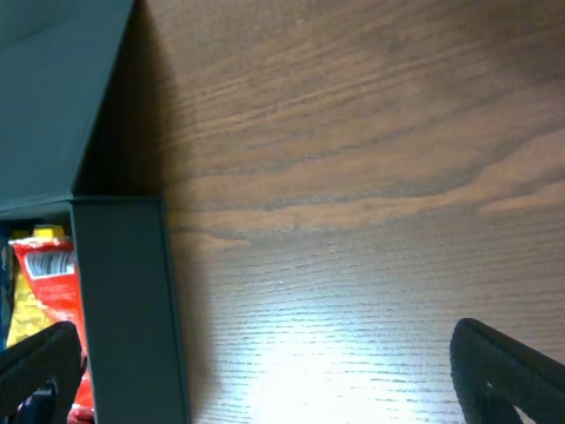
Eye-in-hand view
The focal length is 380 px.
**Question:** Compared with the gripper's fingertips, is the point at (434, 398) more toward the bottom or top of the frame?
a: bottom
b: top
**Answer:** a

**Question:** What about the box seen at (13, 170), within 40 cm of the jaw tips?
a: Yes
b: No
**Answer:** a

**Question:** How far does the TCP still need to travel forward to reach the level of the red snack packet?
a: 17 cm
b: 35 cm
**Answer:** a

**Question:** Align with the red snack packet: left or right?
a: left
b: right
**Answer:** a

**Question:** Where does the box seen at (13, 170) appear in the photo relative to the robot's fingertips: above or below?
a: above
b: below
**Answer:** a

